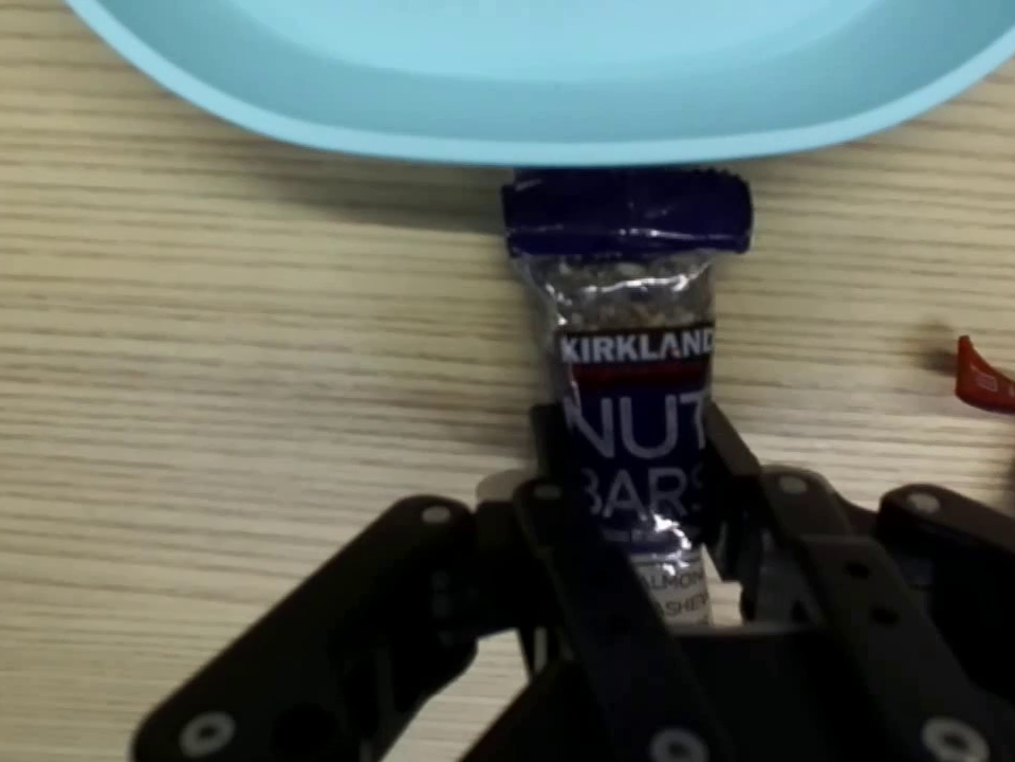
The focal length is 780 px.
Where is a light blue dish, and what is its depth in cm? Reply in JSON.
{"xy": [518, 83], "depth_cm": 15.6}
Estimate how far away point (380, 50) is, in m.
0.155
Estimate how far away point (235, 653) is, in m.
0.092
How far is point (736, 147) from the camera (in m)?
0.129
